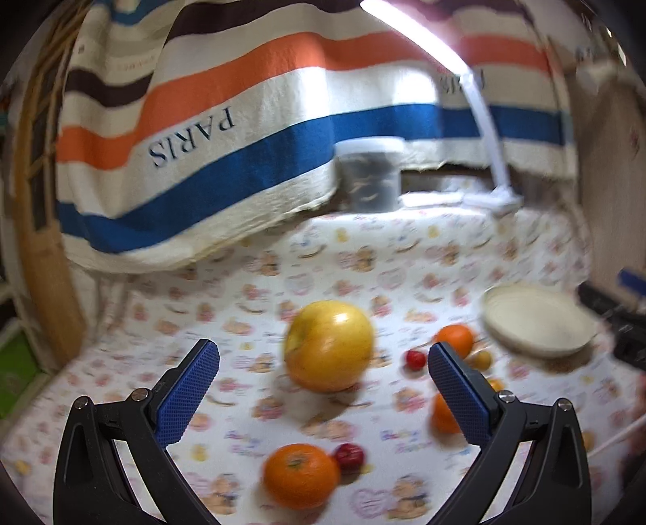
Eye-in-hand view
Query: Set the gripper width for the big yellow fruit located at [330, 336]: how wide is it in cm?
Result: 8 cm
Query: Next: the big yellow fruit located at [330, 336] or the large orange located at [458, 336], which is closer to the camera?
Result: the big yellow fruit
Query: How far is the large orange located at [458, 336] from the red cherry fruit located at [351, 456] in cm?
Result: 16 cm
